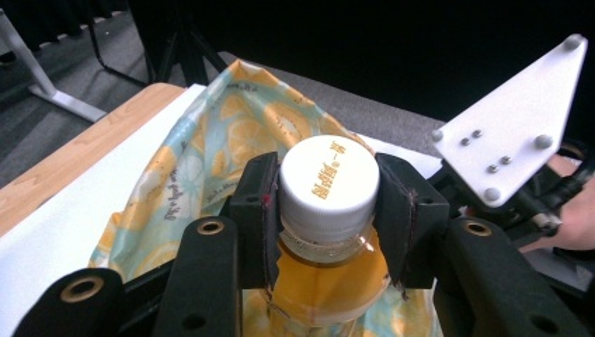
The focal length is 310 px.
Tell me the distance from the viewpoint to point <91, 218>. [meters] Answer: About 0.309 m.
Is point <268, 124> in front of point <87, 162>, as seen from the camera? Answer: yes
From the camera's point of view, is point <56, 292> or point <44, 21> farther away? Answer: point <44, 21>
I'd like the distance from the camera to point <32, 37>. [meters] Answer: About 1.729 m.
Say the depth of point <222, 65>. [meters] Answer: I'd say 1.354 m.
How far off is point <91, 218> from point <44, 21>, in meters? Answer: My estimate is 2.104 m.
How far do you reckon point <268, 124> is from point <56, 292>, in meters? Answer: 0.206 m
